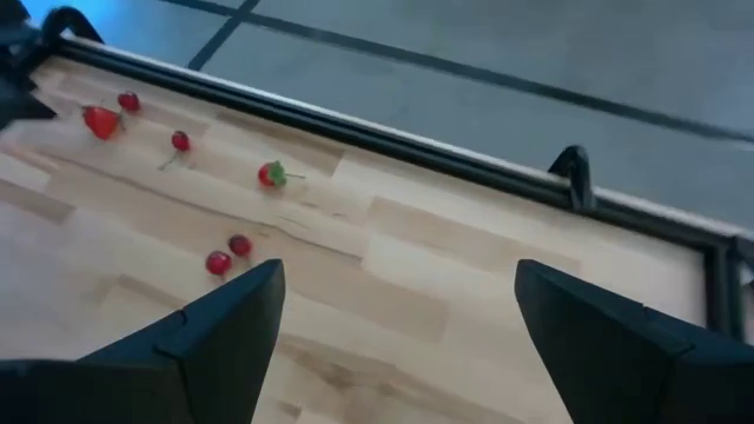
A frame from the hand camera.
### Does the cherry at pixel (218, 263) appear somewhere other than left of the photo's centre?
no

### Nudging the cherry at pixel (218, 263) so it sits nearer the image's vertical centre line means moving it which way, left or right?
right

